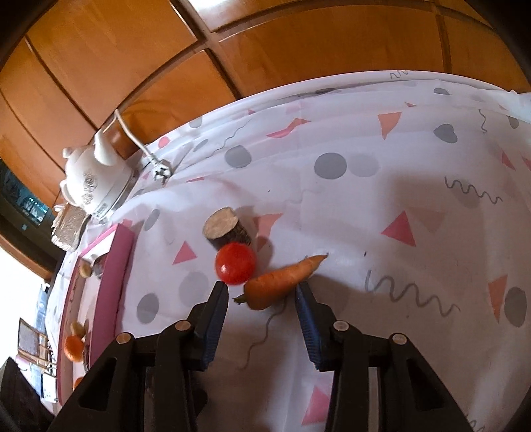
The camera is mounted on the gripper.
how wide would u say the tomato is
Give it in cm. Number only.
2.8
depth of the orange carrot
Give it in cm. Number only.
12.1
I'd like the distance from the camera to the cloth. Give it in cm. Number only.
13.9
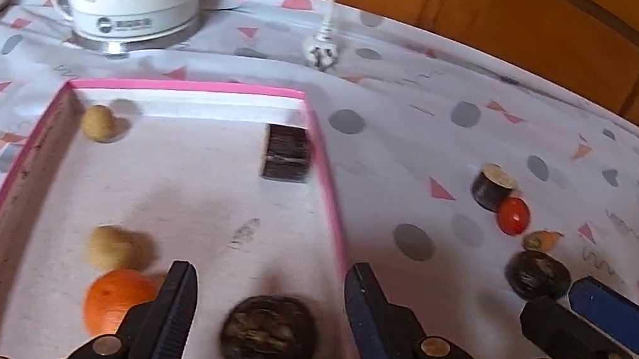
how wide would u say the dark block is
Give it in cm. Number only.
2.9
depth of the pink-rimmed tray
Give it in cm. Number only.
22.9
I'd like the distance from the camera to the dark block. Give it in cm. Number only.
23.3
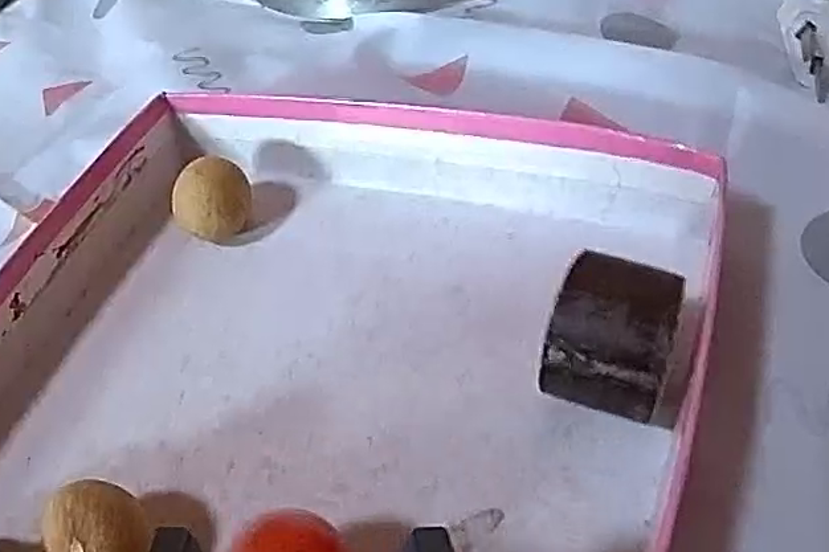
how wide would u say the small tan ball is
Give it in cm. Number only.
2.5
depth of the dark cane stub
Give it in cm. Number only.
15.9
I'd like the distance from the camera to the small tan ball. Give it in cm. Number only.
24.0
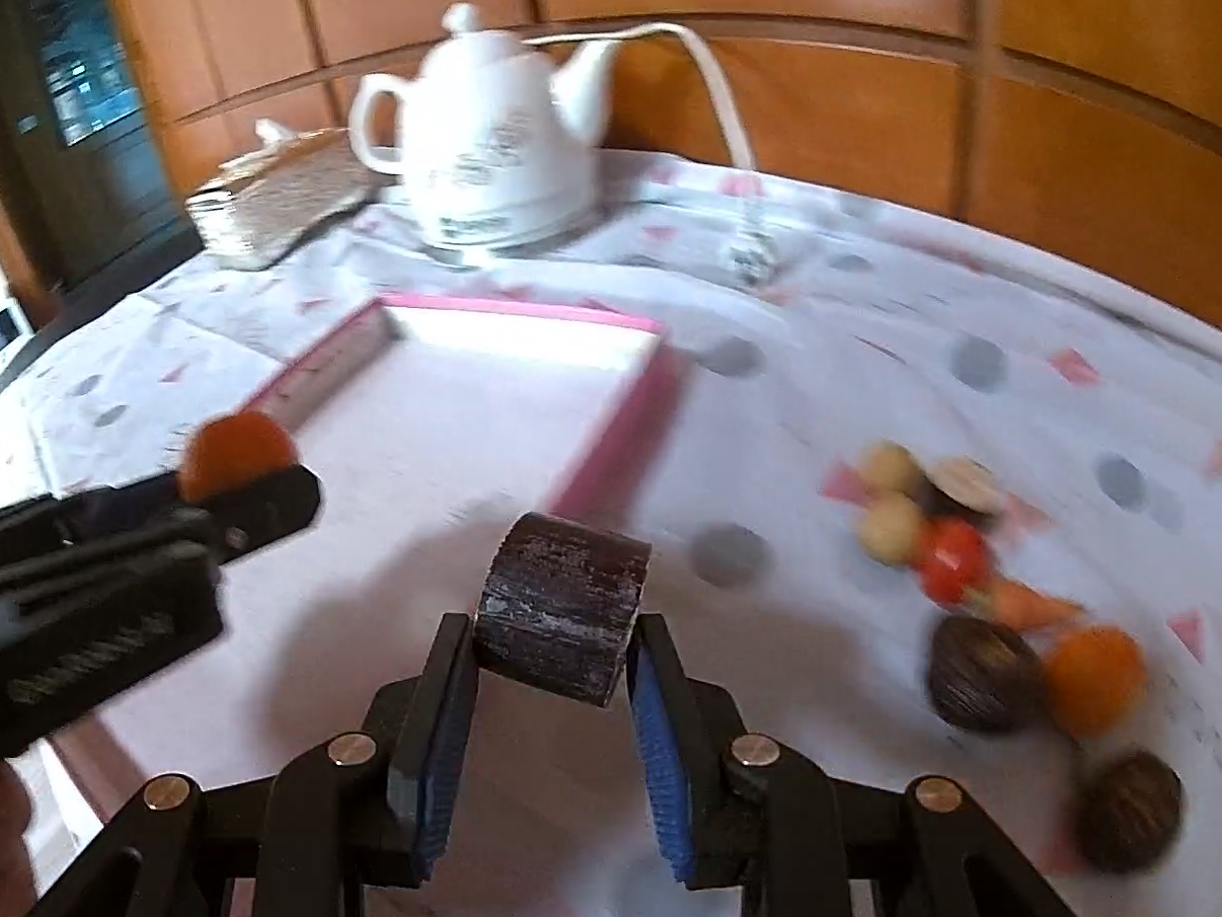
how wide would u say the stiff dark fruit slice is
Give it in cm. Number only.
2.9
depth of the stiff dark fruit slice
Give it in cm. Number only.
11.1
